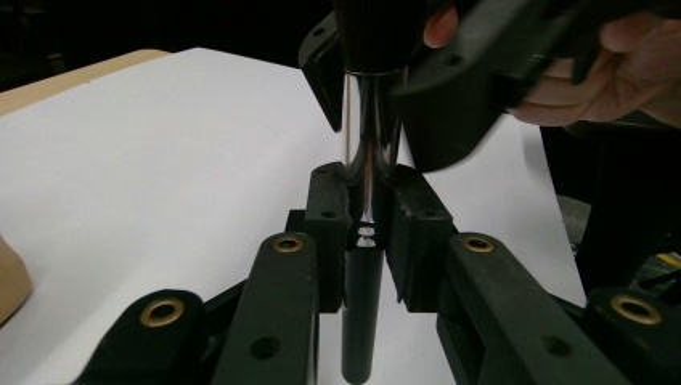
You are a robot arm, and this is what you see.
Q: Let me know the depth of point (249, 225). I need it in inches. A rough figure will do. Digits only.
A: 10
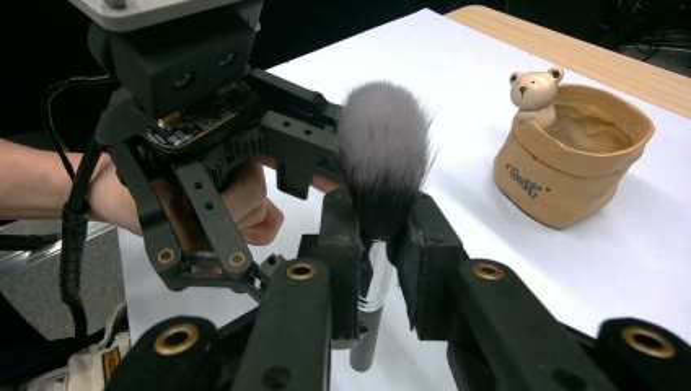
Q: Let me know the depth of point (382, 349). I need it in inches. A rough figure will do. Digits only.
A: 9
